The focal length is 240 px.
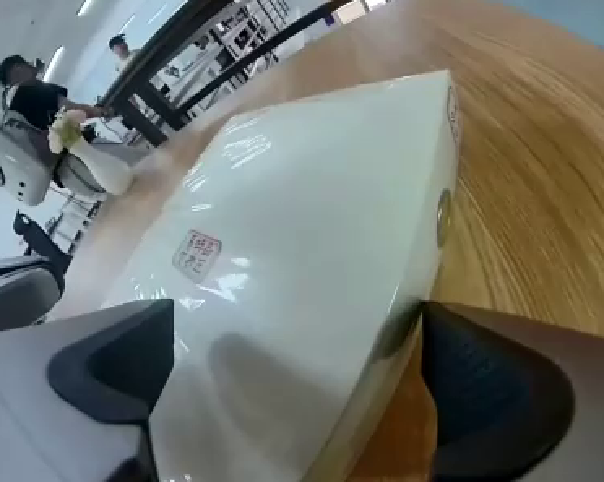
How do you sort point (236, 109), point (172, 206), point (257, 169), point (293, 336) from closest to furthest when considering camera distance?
point (293, 336) < point (257, 169) < point (172, 206) < point (236, 109)

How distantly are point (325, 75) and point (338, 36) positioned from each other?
6.87 inches

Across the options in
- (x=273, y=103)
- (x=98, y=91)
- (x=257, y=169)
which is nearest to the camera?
(x=257, y=169)

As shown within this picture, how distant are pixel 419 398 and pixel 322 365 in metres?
0.050

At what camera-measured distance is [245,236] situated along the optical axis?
0.121m

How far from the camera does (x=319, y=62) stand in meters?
0.361

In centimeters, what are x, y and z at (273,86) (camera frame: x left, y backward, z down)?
(5.5, -41.3, -29.6)

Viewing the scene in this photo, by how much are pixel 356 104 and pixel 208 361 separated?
145 mm

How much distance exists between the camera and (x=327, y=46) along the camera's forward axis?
1.273 ft

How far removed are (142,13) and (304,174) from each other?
20.189ft

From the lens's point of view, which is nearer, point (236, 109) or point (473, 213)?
point (473, 213)

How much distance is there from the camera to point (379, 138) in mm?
104

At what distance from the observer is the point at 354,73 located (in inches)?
10.91

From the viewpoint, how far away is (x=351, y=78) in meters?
0.275

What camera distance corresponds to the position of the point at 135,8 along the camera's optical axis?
2.894m

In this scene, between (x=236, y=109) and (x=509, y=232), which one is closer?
(x=509, y=232)

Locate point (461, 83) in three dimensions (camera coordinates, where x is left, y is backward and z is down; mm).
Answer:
(-149, -171, -135)

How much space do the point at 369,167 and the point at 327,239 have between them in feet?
0.119

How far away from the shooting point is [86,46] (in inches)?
122.02

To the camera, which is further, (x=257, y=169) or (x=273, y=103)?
(x=273, y=103)

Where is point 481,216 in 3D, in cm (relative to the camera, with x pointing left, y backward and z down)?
(-10.2, -12.4, -0.9)

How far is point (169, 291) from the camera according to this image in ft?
0.507

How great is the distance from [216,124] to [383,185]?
1.640 feet
